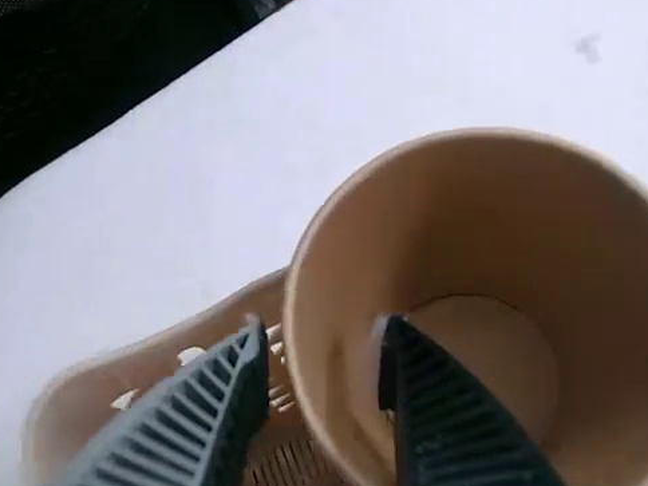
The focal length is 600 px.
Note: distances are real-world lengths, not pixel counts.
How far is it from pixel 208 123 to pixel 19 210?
12.8 centimetres

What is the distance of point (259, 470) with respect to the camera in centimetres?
27.5

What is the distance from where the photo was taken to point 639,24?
1.183ft

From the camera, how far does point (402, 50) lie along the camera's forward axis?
376 mm

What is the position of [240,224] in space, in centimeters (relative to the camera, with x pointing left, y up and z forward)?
(4.8, 1.1, 34.3)

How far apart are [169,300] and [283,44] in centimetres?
18.2

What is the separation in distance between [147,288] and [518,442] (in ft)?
0.890

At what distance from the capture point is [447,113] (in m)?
0.353

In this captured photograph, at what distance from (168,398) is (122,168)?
29.3 centimetres

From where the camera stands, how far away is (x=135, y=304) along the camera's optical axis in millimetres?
331

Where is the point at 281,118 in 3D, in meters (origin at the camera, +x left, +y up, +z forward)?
(0.026, 0.076, 0.368)

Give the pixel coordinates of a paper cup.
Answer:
[505,252]

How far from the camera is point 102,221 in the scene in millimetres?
356

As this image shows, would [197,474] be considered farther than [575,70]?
No

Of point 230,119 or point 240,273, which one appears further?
point 230,119

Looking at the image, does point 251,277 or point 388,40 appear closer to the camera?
point 251,277

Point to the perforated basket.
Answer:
[76,409]

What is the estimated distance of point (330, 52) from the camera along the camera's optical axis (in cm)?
38.3

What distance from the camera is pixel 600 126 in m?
0.337
